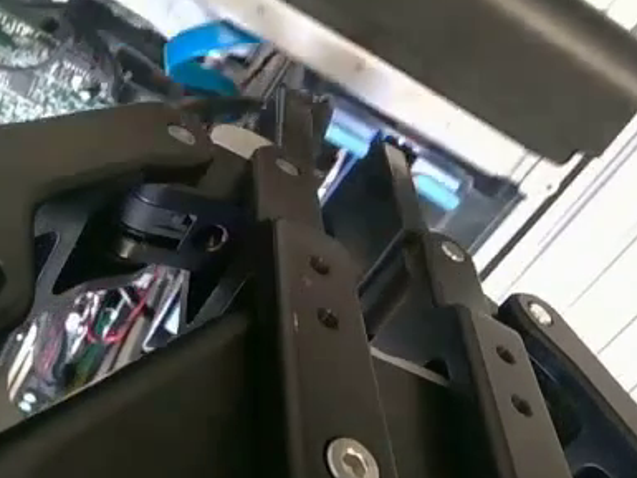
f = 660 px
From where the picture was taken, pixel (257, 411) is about 79 mm away.
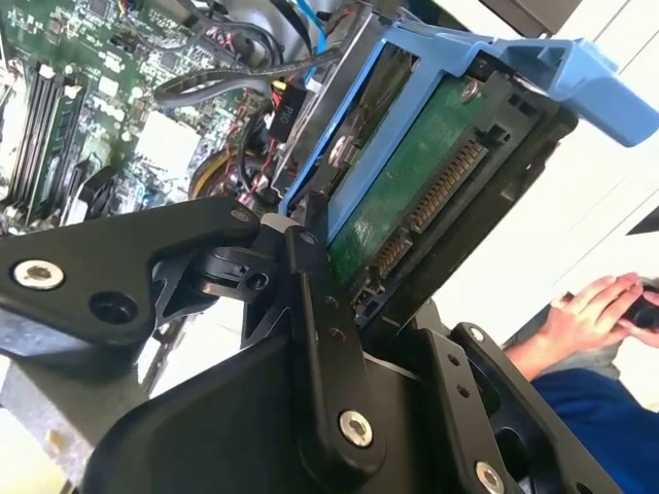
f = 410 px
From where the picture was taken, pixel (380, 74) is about 163 mm away.
